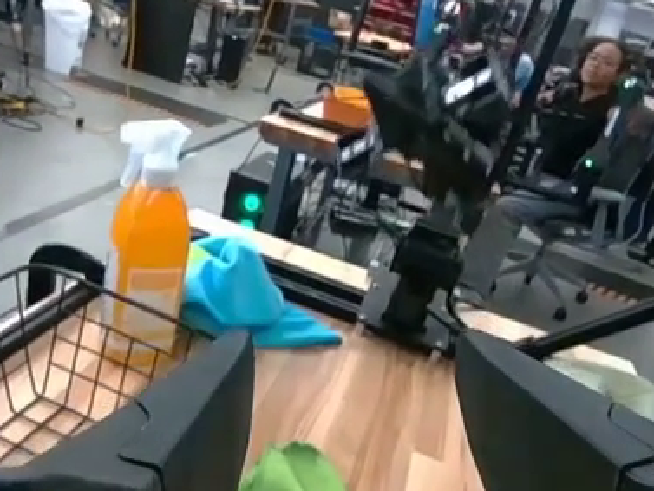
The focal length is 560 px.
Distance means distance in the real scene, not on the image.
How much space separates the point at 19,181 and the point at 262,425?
301.7 cm

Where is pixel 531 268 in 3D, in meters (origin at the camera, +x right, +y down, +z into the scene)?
(1.219, 0.137, 3.381)

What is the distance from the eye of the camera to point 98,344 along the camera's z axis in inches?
23.66

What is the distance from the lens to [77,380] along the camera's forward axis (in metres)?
0.546

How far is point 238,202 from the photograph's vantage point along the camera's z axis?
2.512 meters

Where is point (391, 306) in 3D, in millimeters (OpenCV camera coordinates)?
(89, 85, 783)

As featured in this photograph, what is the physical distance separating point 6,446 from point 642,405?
2.124ft

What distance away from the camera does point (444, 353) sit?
765 mm

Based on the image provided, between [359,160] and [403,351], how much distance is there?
283mm

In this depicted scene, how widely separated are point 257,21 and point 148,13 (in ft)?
3.494

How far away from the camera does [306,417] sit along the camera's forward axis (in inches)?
23.25

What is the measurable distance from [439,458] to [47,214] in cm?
269.4

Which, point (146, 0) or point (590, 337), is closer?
point (590, 337)

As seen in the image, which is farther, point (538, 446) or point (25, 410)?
point (25, 410)

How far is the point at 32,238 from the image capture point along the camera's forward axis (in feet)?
8.298

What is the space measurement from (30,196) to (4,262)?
2.367 feet

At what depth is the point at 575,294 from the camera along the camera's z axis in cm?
341.1

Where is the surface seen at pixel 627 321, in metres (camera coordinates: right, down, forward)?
(0.373, 0.095, 0.704)

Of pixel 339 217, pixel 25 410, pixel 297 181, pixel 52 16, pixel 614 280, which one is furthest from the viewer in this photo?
pixel 52 16

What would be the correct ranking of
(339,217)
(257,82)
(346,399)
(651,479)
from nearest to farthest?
(651,479)
(346,399)
(339,217)
(257,82)

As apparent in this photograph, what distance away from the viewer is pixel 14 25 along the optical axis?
492.4 centimetres

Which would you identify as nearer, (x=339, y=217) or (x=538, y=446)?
(x=538, y=446)

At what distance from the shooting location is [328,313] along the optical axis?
0.802 meters
